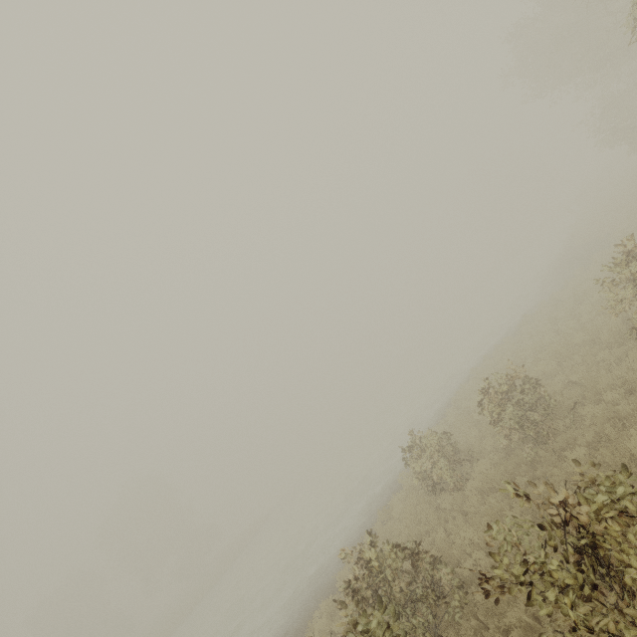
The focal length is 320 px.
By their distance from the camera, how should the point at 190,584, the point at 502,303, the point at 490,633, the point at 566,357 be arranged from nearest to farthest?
1. the point at 490,633
2. the point at 566,357
3. the point at 502,303
4. the point at 190,584

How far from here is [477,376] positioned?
16.5 meters

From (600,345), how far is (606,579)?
9064mm

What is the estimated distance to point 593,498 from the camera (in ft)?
10.3

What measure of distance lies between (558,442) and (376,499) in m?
10.9

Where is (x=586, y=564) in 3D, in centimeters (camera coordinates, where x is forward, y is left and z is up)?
(308, -260, -238)

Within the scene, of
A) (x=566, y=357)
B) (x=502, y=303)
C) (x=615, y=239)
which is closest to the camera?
(x=566, y=357)

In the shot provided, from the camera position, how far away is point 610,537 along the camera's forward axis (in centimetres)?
300

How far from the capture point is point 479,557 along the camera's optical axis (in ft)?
22.1

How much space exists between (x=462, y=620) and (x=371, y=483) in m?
14.0

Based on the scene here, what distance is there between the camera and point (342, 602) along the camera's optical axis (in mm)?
3984

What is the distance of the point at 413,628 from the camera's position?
5188mm

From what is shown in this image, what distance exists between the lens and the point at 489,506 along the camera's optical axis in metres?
7.96

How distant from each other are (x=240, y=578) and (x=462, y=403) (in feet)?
83.6

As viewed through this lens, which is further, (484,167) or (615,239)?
(484,167)

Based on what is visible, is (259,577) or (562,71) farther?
(562,71)

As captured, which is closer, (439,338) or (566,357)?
(566,357)

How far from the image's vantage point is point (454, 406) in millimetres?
16234
